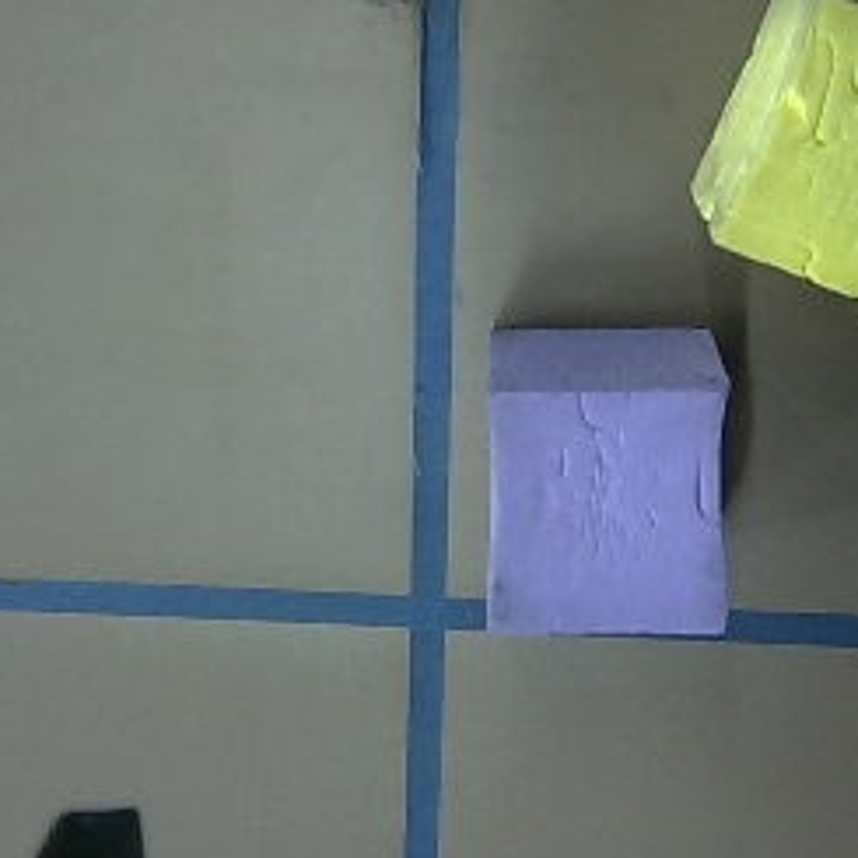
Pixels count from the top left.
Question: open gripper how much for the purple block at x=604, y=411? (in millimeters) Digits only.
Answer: 53

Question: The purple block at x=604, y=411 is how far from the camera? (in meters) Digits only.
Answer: 0.377

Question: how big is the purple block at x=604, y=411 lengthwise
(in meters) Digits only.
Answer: 0.075

